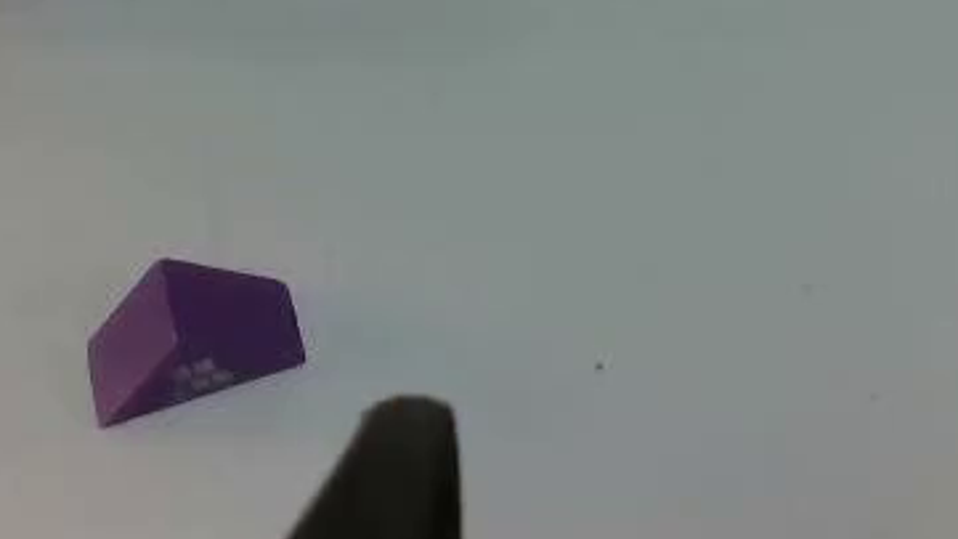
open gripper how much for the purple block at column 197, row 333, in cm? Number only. 3.8
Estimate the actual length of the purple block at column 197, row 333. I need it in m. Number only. 0.058
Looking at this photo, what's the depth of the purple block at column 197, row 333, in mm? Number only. 431
